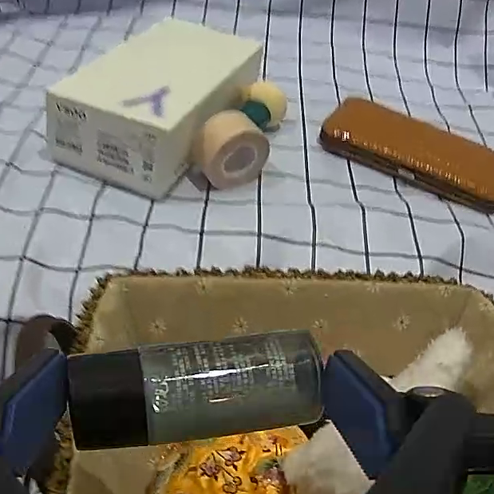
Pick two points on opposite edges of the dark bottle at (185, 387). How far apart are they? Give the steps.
Physical size ≈ 2.5 cm
Opposite edges: (181, 342), (191, 441)
Size in the image = √((191 - 181)² + (441 - 342)²) = 100 px
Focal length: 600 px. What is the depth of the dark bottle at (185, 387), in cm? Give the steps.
Distance from the camera = focal length × physical size / size in the image = 600 × 2.5 / 100 = 15.0 cm
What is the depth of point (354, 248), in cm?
36.4
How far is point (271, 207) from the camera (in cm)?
38.5
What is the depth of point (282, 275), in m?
0.329
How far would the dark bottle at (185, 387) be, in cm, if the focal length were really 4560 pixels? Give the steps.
Distance from the camera = focal length × physical size / size in the image = 4560 × 2.5 / 100 = 114.0 cm
